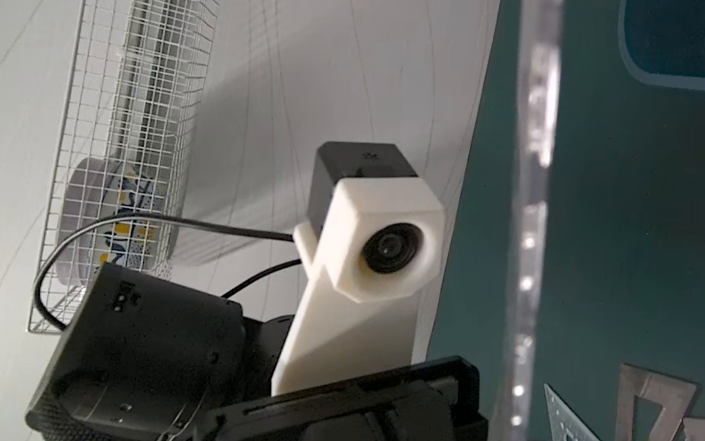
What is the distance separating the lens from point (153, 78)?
61.2 cm

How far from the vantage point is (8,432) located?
0.70 meters

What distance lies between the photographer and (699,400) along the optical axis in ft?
0.86

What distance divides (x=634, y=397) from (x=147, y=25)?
0.55m

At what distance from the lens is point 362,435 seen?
0.17 meters

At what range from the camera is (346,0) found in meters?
0.66

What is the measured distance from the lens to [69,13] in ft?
2.09

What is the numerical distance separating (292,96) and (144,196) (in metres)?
0.19

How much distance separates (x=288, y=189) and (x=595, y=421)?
45.4 centimetres

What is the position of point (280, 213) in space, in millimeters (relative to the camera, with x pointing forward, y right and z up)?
(698, -78, 10)

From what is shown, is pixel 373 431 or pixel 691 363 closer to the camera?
pixel 373 431

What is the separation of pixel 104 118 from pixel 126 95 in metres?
0.03

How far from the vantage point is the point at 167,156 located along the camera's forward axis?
0.63 meters

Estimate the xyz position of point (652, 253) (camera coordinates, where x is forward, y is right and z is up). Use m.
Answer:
(0.315, 0.195, -0.021)

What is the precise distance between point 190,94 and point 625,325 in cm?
51.0

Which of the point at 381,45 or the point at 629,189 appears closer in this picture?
the point at 629,189

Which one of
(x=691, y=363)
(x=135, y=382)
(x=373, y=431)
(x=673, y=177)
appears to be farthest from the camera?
(x=673, y=177)

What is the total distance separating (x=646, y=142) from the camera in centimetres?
33.5

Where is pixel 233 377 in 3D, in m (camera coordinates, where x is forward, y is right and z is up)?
(0.230, -0.042, -0.056)

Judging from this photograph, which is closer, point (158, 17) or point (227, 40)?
point (158, 17)

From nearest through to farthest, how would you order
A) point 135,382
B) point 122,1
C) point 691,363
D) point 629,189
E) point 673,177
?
point 135,382 < point 691,363 < point 673,177 < point 629,189 < point 122,1

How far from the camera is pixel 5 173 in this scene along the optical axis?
2.148ft

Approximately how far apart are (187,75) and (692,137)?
0.52 m
